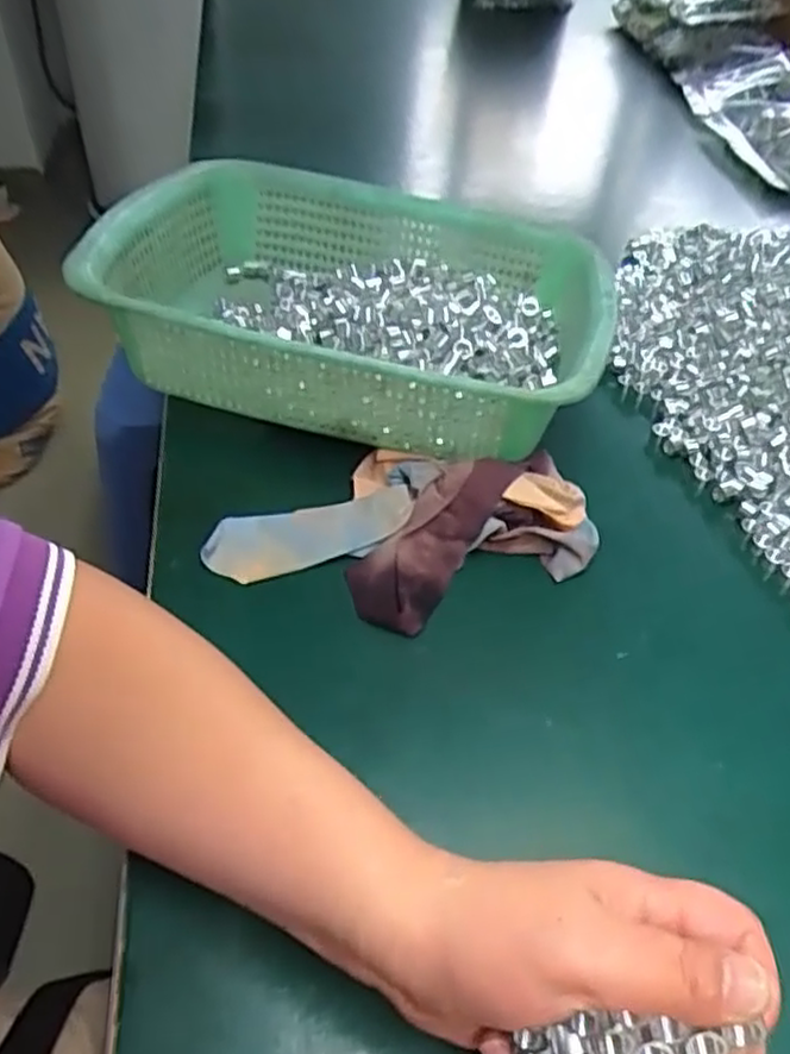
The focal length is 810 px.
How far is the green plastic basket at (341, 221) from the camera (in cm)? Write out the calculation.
Edge pixels: (73, 248), (605, 366)
Real span: about 34.2 cm
Span in the image = sqrt((605 - 73)^2 + (366 - 248)^2) = 545 px
Depth = focal length * real span / span in the image = 810 * 34.2 / 545 = 50.8 cm
